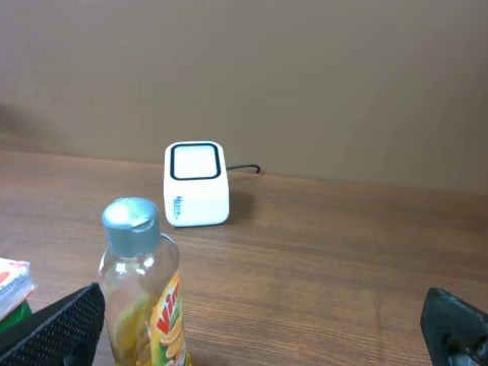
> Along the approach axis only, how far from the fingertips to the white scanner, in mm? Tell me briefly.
About 334 mm, forward only.
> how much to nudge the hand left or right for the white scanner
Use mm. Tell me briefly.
92 mm to the left or so.
